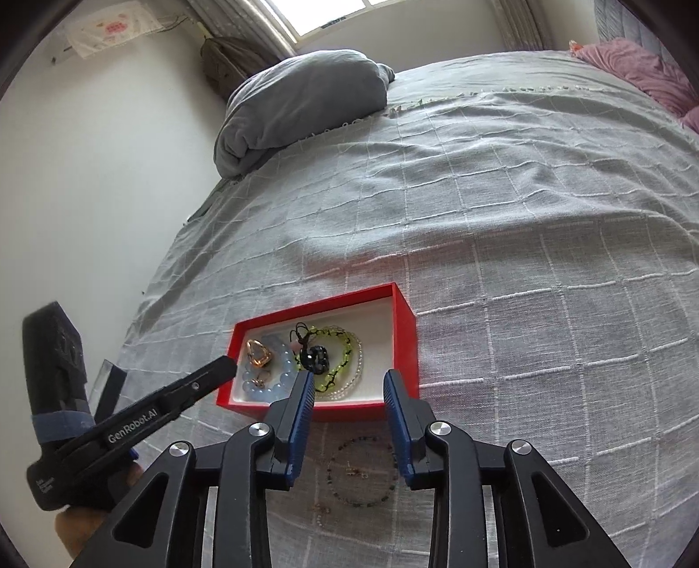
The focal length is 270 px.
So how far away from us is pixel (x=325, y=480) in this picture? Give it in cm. Looks like 18.6 centimetres.
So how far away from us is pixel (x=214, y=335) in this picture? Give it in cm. Looks like 37.9 centimetres.
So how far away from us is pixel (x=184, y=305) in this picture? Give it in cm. Looks like 49.7 centimetres.
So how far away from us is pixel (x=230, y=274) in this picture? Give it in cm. Looks like 45.9 centimetres.
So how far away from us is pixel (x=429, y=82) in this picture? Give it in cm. Looks like 71.5 centimetres.
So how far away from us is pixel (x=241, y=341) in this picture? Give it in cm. Looks like 27.2 centimetres.
